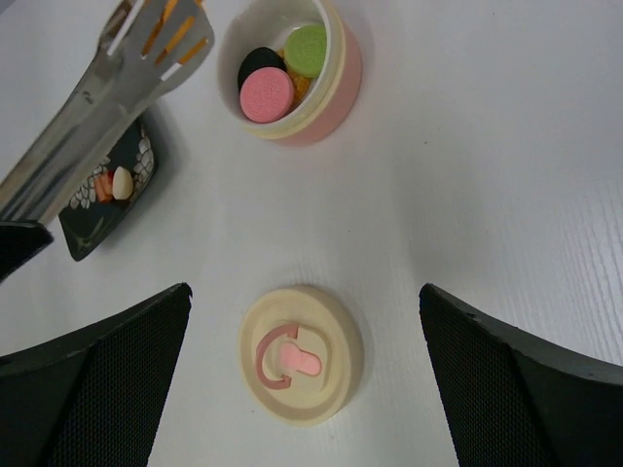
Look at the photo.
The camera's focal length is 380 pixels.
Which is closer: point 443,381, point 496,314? Point 443,381.
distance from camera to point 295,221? About 34.2 cm.
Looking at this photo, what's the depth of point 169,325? About 12.9 cm.
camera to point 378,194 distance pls About 30.4 cm.
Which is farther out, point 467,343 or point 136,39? Point 136,39.
